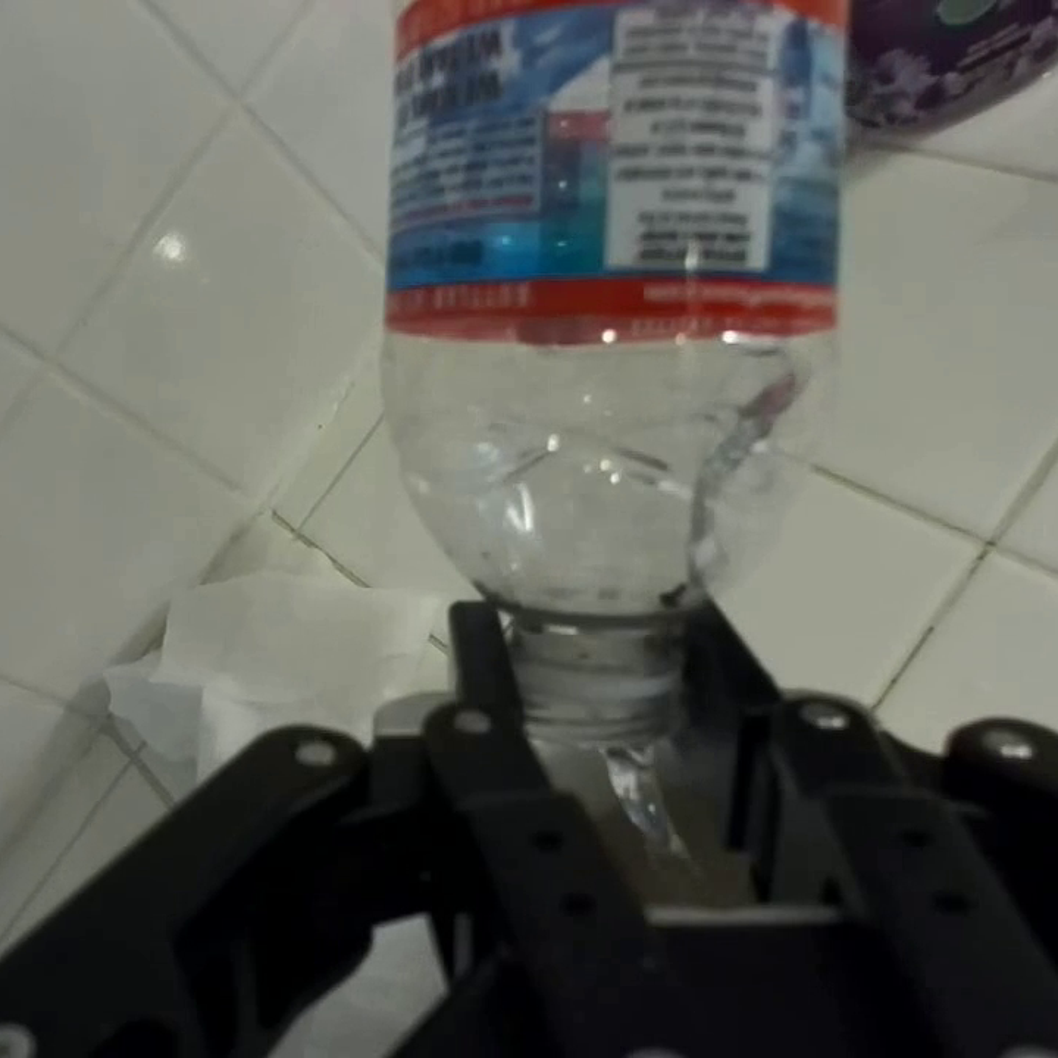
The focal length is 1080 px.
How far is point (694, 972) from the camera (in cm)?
8.9
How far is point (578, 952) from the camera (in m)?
0.083
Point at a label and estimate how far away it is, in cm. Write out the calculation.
Position in the image: (616, 144)
Edge pixels: (393, 171), (838, 171)
Size in pixels = 838 - 393 = 445 px
Actual size ≈ 5.8 cm
Distance = focal length * actual size / size in pixels = 1080 * 5.8 / 445 = 14.1 cm
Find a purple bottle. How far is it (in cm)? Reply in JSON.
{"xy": [944, 53], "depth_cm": 32.2}
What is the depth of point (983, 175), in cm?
32.9
